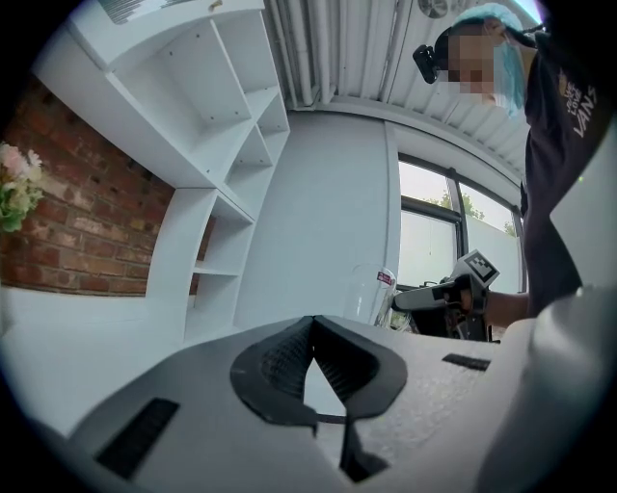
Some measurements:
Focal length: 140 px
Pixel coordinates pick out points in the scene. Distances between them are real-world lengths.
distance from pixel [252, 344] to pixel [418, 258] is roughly 151.4 centimeters
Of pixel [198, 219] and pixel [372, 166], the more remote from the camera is pixel [372, 166].
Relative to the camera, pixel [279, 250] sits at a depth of 97.3 centimeters.
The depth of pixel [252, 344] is 6.4 centimeters.
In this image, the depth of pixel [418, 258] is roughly 116.6 centimeters.
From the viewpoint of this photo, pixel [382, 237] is 95.0 centimeters away.
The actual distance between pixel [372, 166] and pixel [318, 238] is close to 79.1 centimeters.
